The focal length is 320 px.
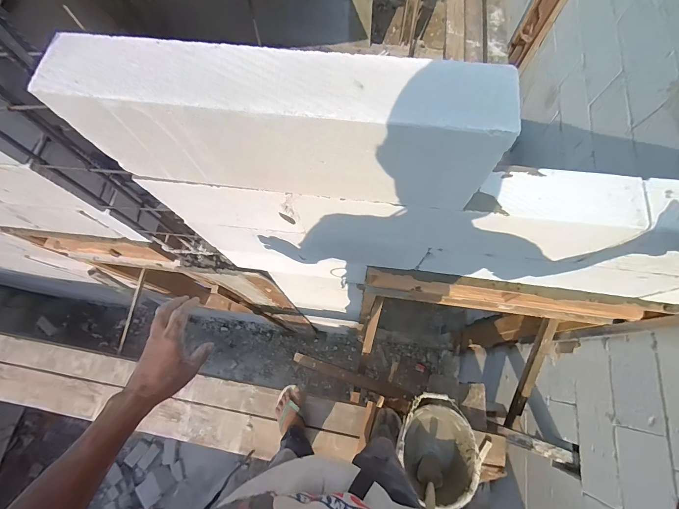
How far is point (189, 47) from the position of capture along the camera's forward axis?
0.42 meters

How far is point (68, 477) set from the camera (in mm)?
362

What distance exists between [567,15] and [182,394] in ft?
10.35

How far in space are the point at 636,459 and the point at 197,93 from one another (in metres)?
1.61

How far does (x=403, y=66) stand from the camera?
0.39 meters

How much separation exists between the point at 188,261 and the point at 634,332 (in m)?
1.63

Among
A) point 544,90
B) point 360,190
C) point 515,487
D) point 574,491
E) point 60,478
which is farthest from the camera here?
point 544,90

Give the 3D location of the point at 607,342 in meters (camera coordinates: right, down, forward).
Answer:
(1.057, 0.348, 1.262)

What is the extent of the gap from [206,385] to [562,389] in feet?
5.36

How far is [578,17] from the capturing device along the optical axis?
192.1 centimetres

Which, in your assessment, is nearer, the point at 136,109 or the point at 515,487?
the point at 136,109

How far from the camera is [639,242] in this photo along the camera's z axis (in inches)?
23.33

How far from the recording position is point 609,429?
1.20 m

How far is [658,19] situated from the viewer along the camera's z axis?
131.2cm

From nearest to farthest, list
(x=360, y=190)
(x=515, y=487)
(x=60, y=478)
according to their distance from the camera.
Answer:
1. (x=60, y=478)
2. (x=360, y=190)
3. (x=515, y=487)

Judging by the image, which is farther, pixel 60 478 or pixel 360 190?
pixel 360 190

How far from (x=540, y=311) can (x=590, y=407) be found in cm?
54.6

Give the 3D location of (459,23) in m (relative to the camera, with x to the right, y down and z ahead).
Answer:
(0.857, -1.650, 2.282)

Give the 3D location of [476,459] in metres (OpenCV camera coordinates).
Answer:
(0.460, 0.686, 1.070)

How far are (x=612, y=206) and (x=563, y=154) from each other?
153.6 centimetres

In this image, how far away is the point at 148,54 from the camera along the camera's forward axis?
410mm

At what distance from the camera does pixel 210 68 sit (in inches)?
15.80

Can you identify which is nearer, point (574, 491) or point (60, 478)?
point (60, 478)
